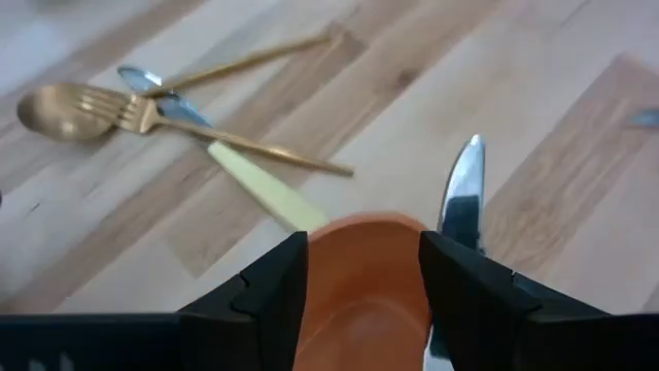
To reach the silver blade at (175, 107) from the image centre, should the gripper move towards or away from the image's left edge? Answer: towards
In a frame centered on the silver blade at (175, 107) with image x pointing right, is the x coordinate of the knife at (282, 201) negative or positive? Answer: positive
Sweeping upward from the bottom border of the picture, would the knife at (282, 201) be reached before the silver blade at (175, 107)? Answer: yes
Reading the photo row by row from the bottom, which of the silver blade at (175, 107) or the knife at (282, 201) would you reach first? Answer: the knife
